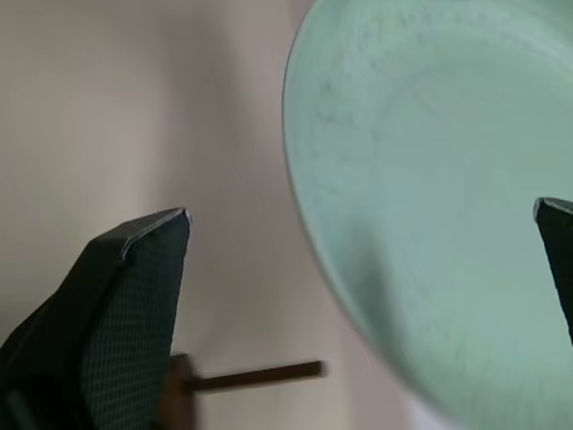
What depth does the camera see the spot at pixel x=514, y=71 at? Round it. Reply in plain English.
Judging by eye, the spot at pixel x=514, y=71 is 22 centimeters from the camera.
What depth does the camera see the spot at pixel x=388, y=69 at? Round it. Reply in plain English.
Judging by eye, the spot at pixel x=388, y=69 is 19 centimeters from the camera.
What depth does the camera see the spot at pixel x=568, y=216 at? Round it. Reply in plain English.
Judging by eye, the spot at pixel x=568, y=216 is 9 centimeters from the camera.
What depth does the camera see the spot at pixel x=527, y=396 at? Round it. Reply in plain English.
Judging by eye, the spot at pixel x=527, y=396 is 14 centimeters from the camera.
What depth does the camera see the spot at pixel x=352, y=181 at? Round it. Reply in plain English.
Judging by eye, the spot at pixel x=352, y=181 is 16 centimeters from the camera.
